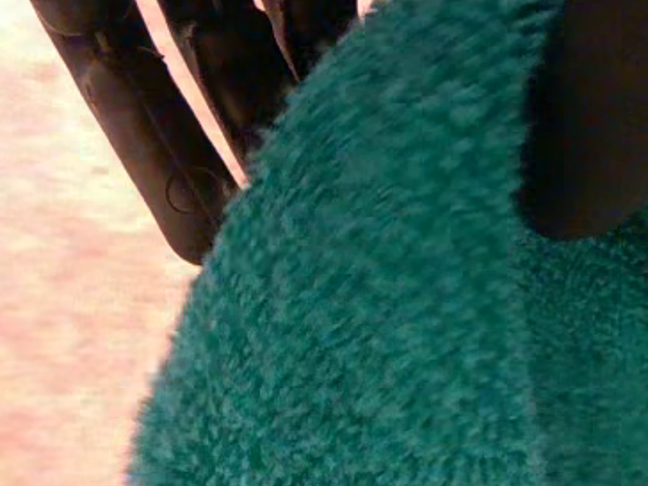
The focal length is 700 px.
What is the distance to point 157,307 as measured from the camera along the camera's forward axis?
596 millimetres

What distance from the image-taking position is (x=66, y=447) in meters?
0.576

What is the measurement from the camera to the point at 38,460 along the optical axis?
0.571m

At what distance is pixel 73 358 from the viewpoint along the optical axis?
1.899ft

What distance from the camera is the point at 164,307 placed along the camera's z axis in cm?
59.7

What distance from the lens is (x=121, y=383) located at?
58.7cm

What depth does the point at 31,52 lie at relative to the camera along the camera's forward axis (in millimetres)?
575

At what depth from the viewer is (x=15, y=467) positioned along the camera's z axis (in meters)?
0.567

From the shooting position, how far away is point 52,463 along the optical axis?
574mm
